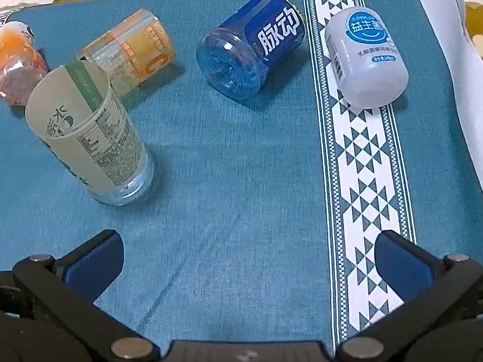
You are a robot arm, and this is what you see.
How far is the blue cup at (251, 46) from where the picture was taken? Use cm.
Estimated at 31.4 centimeters.

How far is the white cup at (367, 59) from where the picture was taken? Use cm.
Estimated at 30.3 centimeters.

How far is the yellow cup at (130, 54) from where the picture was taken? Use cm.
Estimated at 32.7 centimeters.

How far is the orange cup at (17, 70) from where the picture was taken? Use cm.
Estimated at 32.8 centimeters.

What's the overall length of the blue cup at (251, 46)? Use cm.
That's around 10.3 centimeters.

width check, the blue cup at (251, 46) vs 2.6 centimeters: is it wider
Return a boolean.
true

